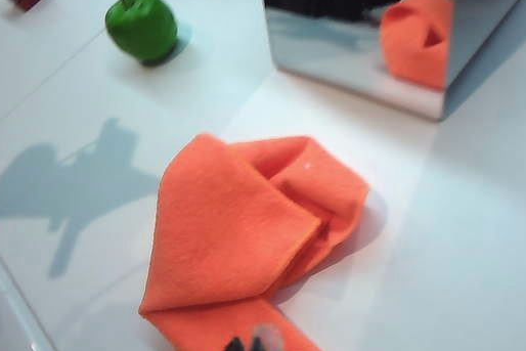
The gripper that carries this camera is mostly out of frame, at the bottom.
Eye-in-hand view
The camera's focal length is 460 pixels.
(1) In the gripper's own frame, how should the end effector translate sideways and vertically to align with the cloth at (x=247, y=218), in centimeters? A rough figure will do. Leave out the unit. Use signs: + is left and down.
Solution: [3, 14]
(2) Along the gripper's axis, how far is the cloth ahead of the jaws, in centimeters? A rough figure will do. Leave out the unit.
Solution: 22
